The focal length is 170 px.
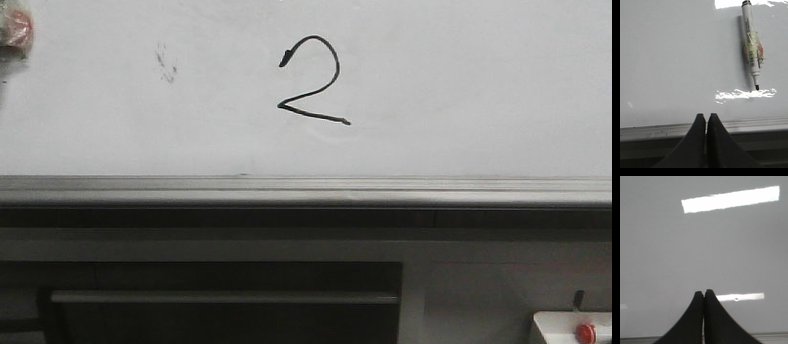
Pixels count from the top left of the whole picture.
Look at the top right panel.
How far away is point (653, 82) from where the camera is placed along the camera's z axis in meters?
0.267

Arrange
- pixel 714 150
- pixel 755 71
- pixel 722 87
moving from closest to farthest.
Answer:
pixel 714 150 < pixel 755 71 < pixel 722 87

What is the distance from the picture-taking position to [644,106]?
26.3 centimetres

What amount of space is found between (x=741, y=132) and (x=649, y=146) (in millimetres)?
137

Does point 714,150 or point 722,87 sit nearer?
point 714,150

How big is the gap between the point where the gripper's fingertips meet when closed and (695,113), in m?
0.147

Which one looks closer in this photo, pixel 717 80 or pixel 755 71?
pixel 755 71

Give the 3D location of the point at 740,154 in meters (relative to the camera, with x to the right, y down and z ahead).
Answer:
(0.015, 0.028, 0.071)

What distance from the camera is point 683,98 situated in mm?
265

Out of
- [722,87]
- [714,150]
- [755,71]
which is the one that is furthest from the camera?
[722,87]

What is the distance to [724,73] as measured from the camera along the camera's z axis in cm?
26.9

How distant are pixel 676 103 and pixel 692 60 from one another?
0.072 m

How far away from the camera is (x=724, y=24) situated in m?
0.278

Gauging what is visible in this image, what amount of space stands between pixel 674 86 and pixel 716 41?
0.099 m

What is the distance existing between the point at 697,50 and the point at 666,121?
0.120 meters

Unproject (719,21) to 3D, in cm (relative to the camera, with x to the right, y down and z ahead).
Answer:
(2.6, -10.2, 27.9)

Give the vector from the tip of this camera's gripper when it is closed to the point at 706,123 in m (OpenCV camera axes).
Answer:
(0.002, 0.023, 0.112)

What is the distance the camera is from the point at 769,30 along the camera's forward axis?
277 mm

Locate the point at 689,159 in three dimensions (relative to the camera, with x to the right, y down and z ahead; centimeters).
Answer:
(-0.5, 2.9, 6.7)

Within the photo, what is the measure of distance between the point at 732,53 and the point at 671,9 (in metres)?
0.123

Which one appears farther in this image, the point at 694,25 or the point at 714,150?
the point at 694,25

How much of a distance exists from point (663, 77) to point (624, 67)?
6.2 cm

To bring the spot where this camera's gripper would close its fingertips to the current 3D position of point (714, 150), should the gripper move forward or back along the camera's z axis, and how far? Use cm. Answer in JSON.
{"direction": "back", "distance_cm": 4.1}

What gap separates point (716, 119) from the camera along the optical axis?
0.103 m

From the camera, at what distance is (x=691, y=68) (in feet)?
0.886

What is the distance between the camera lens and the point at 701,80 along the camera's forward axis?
268 mm

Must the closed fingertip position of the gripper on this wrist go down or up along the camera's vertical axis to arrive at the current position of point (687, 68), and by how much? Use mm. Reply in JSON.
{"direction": "up", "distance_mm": 52}
